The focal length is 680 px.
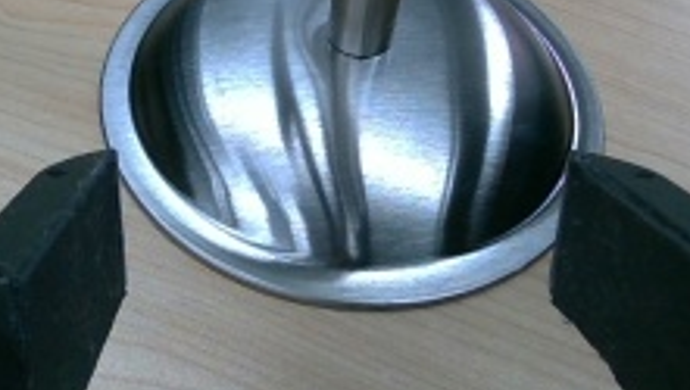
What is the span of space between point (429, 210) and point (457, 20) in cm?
7.0

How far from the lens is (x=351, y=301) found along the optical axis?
0.531 feet

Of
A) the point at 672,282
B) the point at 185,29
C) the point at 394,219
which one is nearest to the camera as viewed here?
the point at 672,282

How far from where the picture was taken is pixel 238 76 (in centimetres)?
19.1

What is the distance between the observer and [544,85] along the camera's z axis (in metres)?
0.203

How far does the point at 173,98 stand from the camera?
18.6 centimetres

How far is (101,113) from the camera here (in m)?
0.184

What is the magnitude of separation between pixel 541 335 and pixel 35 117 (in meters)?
0.145

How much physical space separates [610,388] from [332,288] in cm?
6.5

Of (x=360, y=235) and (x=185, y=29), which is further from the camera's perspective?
(x=185, y=29)

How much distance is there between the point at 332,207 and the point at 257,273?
0.025 metres

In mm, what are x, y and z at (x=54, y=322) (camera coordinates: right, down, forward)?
(-32, 14, 73)

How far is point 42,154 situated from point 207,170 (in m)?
0.047

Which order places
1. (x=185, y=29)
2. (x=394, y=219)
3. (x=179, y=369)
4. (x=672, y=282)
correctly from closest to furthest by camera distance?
(x=672, y=282) < (x=179, y=369) < (x=394, y=219) < (x=185, y=29)

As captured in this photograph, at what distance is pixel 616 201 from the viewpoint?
0.089 metres

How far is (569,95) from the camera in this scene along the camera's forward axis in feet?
0.670

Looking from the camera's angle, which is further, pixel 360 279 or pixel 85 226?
pixel 360 279

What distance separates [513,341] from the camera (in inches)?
6.45

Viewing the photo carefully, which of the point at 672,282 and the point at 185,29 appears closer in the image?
the point at 672,282

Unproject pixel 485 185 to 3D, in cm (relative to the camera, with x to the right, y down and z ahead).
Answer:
(3.6, -0.3, 18.1)

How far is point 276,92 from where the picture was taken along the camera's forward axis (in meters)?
0.189

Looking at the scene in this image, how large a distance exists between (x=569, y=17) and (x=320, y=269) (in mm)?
132

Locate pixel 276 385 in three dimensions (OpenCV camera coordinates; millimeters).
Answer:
(-16, 42, 151)
